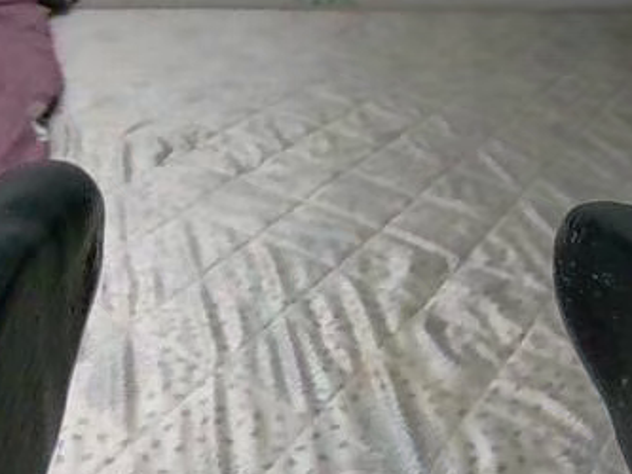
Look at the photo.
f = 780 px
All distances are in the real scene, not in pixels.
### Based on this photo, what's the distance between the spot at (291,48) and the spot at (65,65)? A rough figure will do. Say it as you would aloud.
three hundred seventy-eight millimetres

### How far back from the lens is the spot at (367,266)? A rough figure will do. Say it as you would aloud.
seven hundred eighty-eight millimetres

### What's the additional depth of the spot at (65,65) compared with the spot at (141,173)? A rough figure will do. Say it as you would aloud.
two hundred forty-two millimetres

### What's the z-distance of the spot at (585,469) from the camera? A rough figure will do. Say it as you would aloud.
six hundred two millimetres

